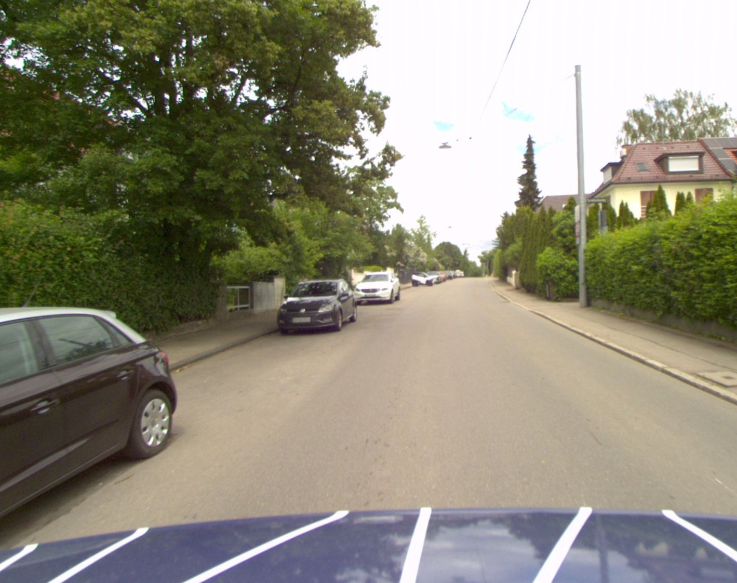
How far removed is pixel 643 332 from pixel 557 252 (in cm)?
1132

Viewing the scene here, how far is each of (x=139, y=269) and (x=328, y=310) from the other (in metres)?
4.43

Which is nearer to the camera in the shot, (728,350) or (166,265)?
(728,350)

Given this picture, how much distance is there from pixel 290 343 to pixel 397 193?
119ft

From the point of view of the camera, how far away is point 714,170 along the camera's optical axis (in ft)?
103

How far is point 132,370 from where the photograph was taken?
178 inches

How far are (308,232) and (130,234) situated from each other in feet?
57.1

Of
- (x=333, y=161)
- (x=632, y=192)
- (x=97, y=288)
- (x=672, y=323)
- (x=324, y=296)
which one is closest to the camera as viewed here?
(x=97, y=288)

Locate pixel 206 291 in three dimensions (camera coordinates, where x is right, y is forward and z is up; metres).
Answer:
(-4.24, 13.56, 0.02)

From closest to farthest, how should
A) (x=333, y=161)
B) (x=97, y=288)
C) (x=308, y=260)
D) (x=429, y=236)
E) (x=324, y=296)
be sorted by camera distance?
(x=97, y=288) < (x=324, y=296) < (x=333, y=161) < (x=308, y=260) < (x=429, y=236)

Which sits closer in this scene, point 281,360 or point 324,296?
point 281,360

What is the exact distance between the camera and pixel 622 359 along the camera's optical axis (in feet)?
26.9

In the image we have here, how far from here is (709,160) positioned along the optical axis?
1278 inches

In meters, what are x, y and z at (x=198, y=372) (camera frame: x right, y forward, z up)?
(-3.00, 9.19, -1.46)

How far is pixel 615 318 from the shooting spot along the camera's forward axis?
44.0 ft

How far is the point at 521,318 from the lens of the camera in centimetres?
1636

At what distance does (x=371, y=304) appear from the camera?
24818mm

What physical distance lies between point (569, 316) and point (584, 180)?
5254mm

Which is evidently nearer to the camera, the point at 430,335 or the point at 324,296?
the point at 430,335

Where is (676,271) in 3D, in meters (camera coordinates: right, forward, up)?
(6.77, 9.51, 0.43)

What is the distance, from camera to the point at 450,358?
8.99 meters

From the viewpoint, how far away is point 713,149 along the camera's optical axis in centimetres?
3306

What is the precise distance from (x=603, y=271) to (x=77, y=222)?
1381cm
